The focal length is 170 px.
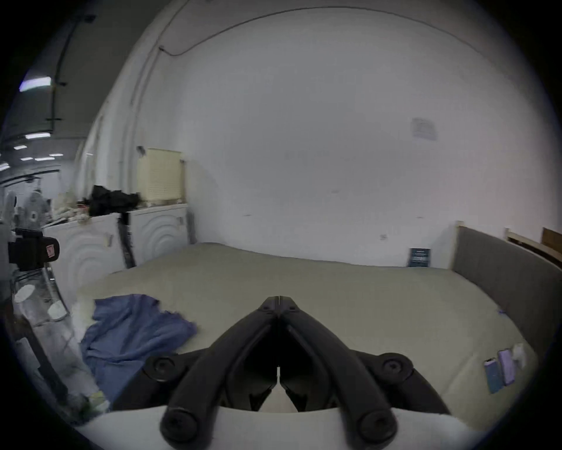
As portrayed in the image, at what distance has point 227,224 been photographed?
4.450 feet

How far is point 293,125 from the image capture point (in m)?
1.04

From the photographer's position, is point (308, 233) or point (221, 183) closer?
point (308, 233)

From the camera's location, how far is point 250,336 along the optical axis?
0.216ft

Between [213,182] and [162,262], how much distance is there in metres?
0.79

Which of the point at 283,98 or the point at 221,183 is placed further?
the point at 221,183

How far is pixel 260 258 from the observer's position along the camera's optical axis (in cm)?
108.5

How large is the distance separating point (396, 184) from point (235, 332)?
3.770 ft

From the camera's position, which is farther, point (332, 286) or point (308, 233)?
point (308, 233)

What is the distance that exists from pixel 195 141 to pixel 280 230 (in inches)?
47.45

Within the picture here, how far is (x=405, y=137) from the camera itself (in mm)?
790

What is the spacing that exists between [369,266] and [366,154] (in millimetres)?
710

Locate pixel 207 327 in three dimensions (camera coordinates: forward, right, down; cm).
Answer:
(43.2, -23.5, 32.6)

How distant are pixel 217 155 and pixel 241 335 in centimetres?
148.3

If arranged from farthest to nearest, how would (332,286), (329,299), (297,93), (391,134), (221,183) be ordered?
1. (221,183)
2. (297,93)
3. (391,134)
4. (332,286)
5. (329,299)

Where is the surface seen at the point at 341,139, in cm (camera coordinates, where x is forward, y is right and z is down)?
(94.9, 39.4, -56.4)

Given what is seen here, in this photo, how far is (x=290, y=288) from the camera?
71.1 cm

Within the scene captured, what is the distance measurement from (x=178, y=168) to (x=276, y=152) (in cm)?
92.4

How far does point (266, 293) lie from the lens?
0.66 meters

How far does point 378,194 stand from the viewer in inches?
36.57

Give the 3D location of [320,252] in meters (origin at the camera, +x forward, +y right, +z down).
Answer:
(1.117, 0.269, 0.187)

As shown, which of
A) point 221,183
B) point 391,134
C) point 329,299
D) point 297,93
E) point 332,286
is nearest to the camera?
point 329,299

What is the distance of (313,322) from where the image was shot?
76 millimetres
